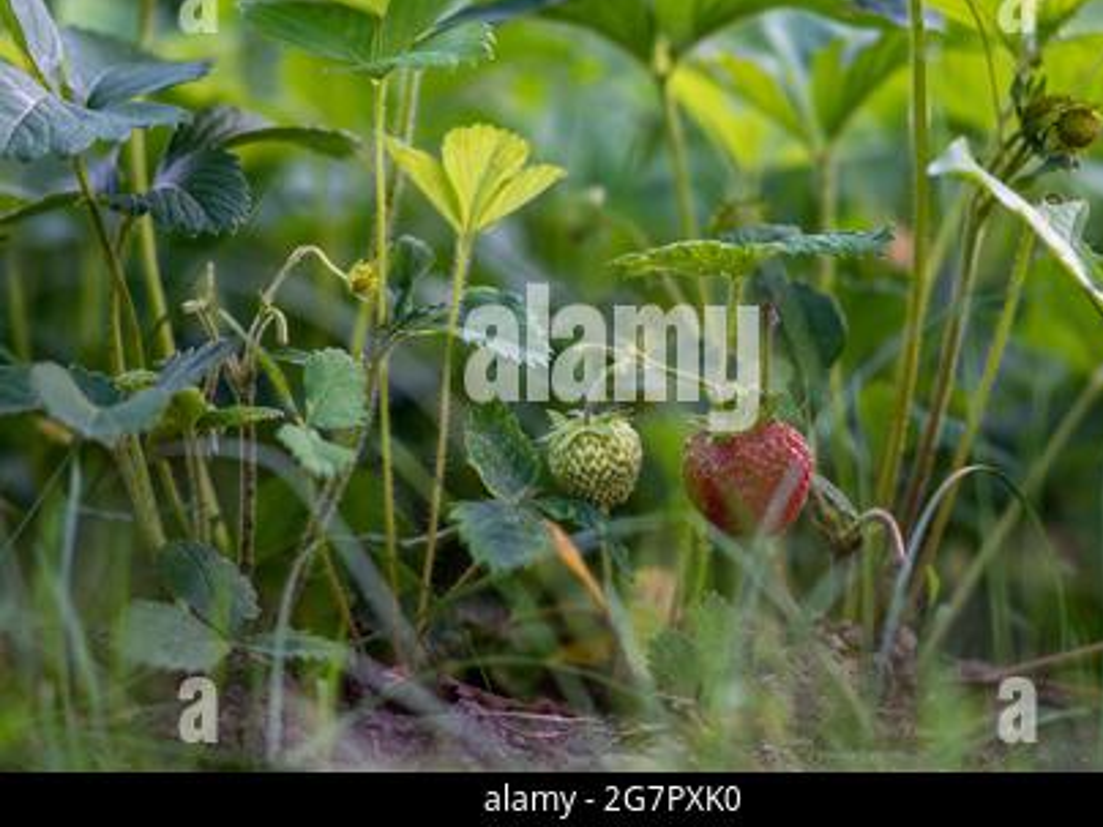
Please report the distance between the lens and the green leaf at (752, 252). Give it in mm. 564 millimetres
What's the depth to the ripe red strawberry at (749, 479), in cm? 58.7 centimetres
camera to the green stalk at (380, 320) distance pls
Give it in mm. 585 millimetres
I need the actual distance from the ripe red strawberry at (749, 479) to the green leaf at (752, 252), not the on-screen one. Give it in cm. 5.5 centimetres
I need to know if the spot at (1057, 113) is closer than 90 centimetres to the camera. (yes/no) yes
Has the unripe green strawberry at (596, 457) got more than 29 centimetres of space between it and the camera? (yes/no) yes
